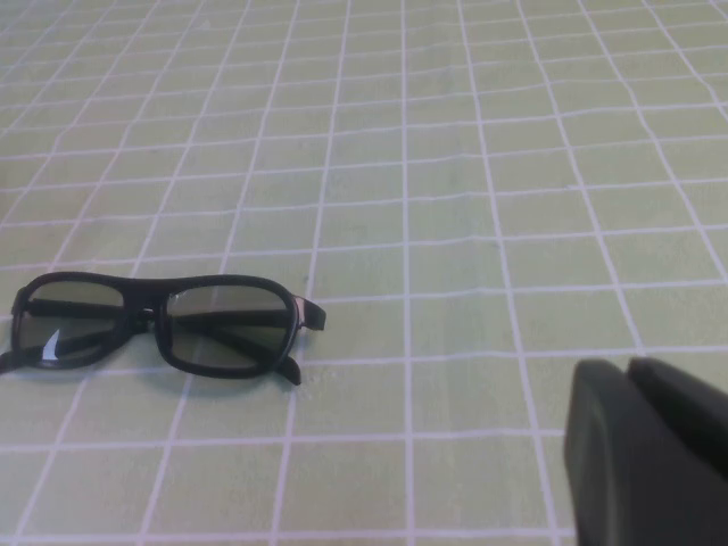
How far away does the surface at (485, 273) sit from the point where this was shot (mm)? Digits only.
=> 344
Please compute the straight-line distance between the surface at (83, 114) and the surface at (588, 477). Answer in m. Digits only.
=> 0.501
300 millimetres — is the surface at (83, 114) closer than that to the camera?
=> No.
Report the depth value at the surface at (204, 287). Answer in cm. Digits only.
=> 33.8
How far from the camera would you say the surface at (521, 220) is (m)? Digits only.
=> 0.372
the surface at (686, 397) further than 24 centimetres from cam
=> No.
